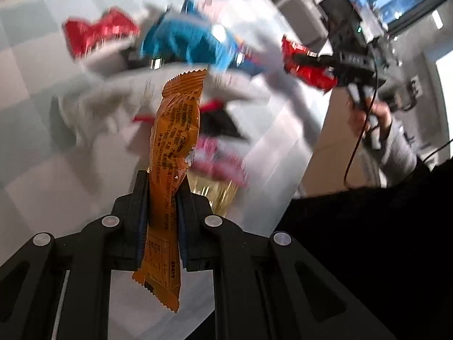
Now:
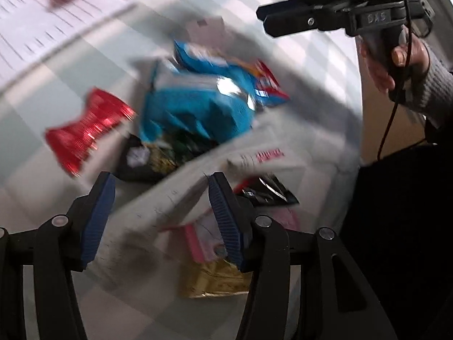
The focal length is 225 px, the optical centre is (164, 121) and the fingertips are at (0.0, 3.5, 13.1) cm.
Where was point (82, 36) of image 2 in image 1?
out of view
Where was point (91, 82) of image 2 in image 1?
[112, 4]
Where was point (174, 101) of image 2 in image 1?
[176, 26]
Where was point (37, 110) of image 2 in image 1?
[62, 7]
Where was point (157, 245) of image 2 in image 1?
[124, 134]
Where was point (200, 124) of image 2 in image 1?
[189, 53]
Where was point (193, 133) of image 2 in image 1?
[181, 60]
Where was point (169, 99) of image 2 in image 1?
[173, 23]
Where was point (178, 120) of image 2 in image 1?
[174, 43]
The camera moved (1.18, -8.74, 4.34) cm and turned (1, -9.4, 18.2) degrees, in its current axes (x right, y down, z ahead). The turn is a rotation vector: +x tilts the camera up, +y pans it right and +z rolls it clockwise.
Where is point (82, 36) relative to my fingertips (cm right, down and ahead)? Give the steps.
Same point in image 1: out of view, so can't triangulate
Depth by eye ~ 27.4 cm
Right of the camera ~ -11.1 cm
Down from the camera ~ -11.5 cm
From the fingertips = (right, down, depth) - fingertips = (-11.1, -11.5, 27.4) - (0.0, 3.5, 13.1) = (-11.1, -15.0, 14.3) cm
Is that point where the fingertips would close? no
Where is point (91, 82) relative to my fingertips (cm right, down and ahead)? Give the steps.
Same point in image 1: (112, 4)
Lens distortion: too large to triangulate
Depth by eye ~ 24.5 cm
Right of the camera ~ -8.3 cm
Down from the camera ~ -4.5 cm
From the fingertips = (right, down, depth) - fingertips = (-8.3, -4.5, 24.5) - (0.0, 3.5, 13.1) = (-8.3, -8.0, 11.4) cm
Is that point where the fingertips would close? no
